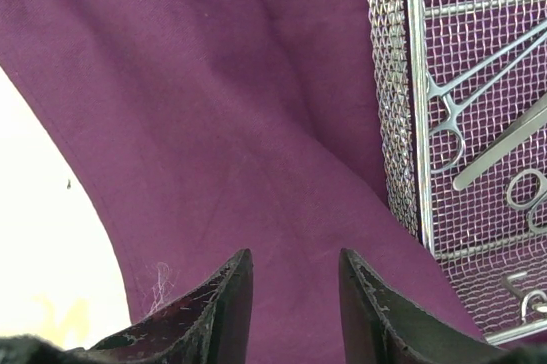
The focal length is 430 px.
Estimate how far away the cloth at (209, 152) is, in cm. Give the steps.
True size ≈ 16.6 cm
Opposite edges: (99, 215), (370, 61)
Size in pixels = sqrt((370 - 99)^2 + (215 - 61)^2) = 312 px
Depth = focal length * true size / size in pixels = 430 * 16.6 / 312 = 22.9 cm
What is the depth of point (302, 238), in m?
0.20
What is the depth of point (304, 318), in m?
0.22
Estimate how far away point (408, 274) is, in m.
0.20
